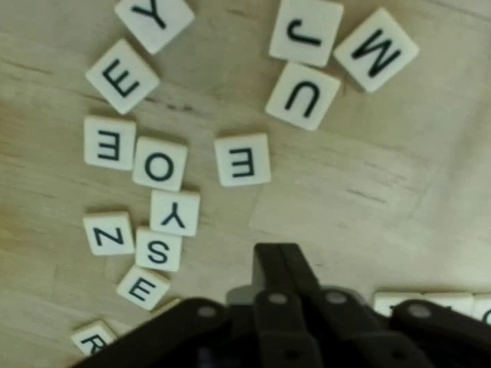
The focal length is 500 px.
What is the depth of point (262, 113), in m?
0.17
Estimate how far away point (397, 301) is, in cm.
20.7
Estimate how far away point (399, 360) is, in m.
0.10
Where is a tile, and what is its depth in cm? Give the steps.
Position in the image: (376, 52)
Edges: (356, 28), (396, 73)
Span in the image = √((396 - 356)² + (73 - 28)²) = 60 px
Real span ≈ 1.9 cm
Distance = focal length × real span / span in the image = 500 × 1.9 / 60 = 15.8 cm
